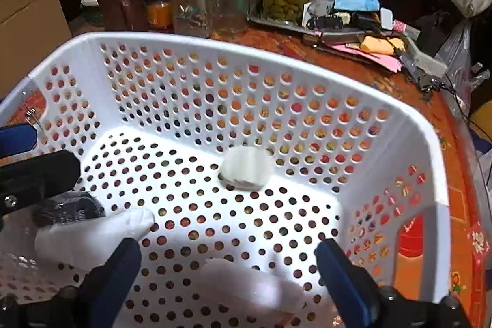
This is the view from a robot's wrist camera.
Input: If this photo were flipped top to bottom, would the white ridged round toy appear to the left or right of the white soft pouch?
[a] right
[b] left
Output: a
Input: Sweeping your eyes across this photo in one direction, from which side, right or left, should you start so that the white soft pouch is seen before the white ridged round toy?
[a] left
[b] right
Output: a
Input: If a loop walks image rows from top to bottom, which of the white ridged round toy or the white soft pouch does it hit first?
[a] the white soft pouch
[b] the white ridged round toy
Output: b
